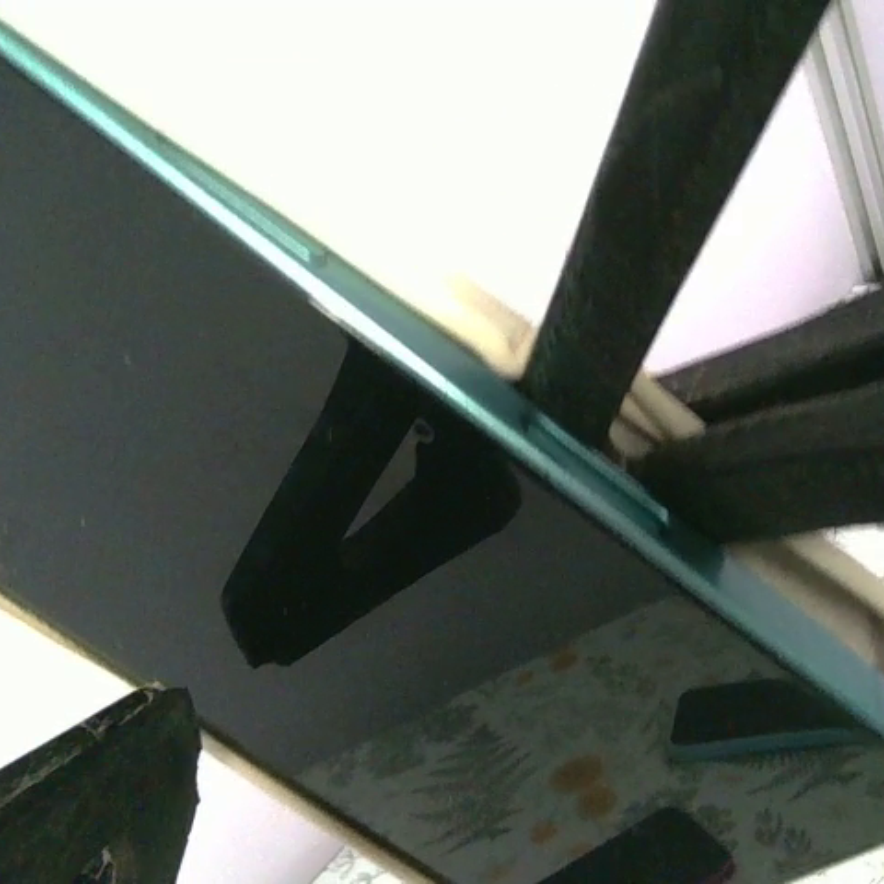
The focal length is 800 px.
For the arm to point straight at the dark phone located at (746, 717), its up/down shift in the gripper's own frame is 0.4 in up.
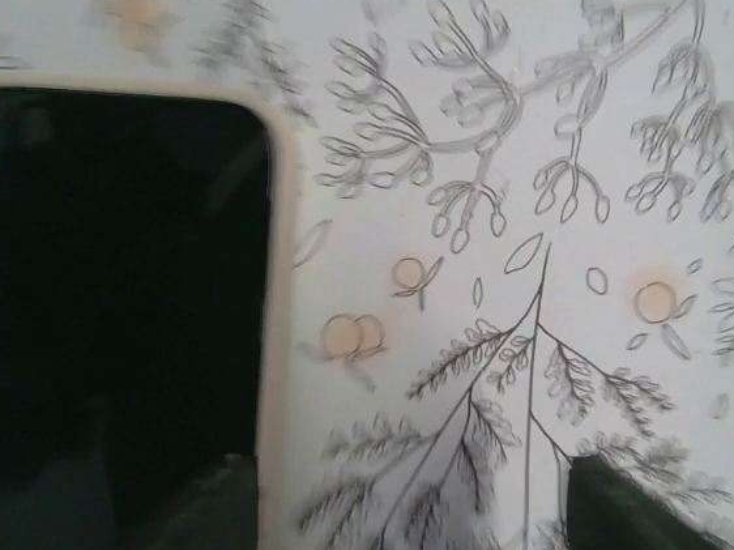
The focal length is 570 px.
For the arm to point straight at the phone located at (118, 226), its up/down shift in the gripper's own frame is 1.2 in up.
